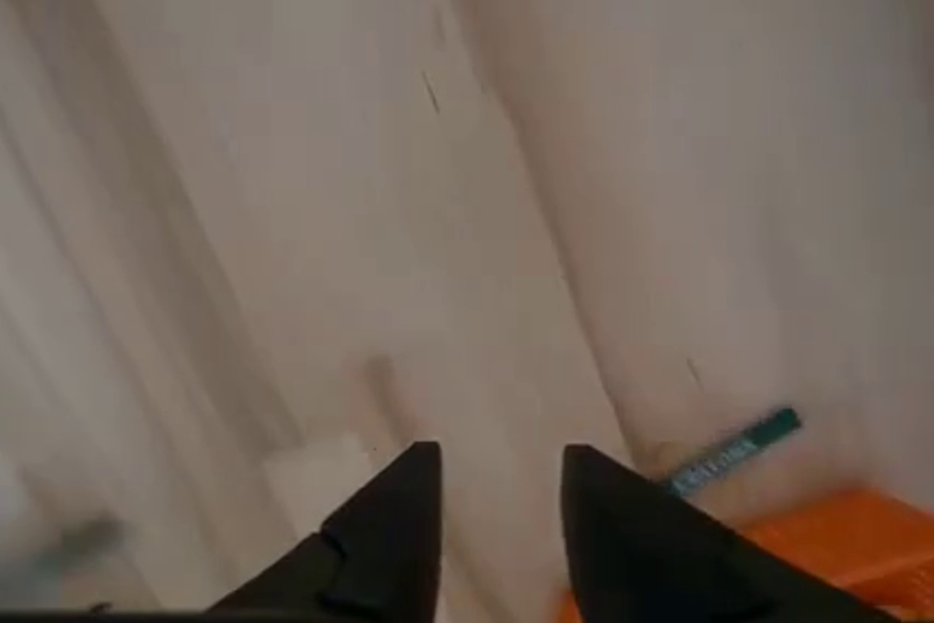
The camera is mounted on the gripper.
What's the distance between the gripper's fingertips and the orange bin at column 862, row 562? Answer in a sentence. It's 16.9 centimetres.
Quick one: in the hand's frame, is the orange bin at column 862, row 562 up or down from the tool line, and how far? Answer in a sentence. Shift 8.0 centimetres down.
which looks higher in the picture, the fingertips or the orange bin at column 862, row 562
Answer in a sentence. In the picture, the fingertips appear higher than the orange bin at column 862, row 562.
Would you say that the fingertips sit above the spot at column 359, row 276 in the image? No.
